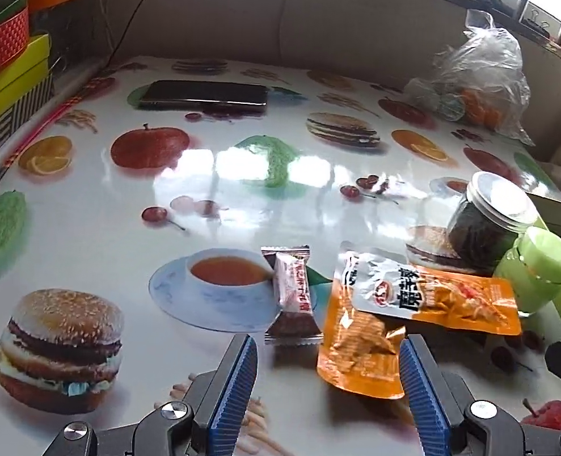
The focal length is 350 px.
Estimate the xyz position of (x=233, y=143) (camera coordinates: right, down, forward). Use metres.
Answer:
(-0.050, -0.087, 0.352)

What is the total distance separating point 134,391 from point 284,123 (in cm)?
32.5

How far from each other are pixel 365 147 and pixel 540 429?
365 millimetres

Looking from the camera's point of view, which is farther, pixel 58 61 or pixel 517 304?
pixel 58 61

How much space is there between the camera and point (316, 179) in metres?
0.326

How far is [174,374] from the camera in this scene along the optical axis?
7.00 inches

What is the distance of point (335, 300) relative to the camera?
22.2cm

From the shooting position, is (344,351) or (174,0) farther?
(174,0)

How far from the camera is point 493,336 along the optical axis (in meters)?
0.218

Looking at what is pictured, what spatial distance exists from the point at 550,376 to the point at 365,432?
16.6 cm

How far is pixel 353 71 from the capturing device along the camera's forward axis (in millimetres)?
599

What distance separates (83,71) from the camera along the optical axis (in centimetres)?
48.4

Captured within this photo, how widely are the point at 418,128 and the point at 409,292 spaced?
32.9 centimetres

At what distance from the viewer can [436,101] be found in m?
0.516

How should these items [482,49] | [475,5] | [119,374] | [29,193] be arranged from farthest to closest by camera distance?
[475,5] → [482,49] → [29,193] → [119,374]

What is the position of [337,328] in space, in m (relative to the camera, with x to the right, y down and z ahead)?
(0.034, 0.061, 0.205)

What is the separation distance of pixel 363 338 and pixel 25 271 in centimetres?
24.2

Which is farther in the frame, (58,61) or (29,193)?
(58,61)

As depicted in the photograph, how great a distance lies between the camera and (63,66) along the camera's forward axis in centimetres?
48.4

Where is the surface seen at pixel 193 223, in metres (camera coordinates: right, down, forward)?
(-0.067, -0.004, 0.263)

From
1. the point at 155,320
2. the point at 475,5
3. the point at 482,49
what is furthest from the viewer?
the point at 475,5

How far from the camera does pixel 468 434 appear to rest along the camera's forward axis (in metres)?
0.062

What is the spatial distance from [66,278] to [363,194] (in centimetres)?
26.2
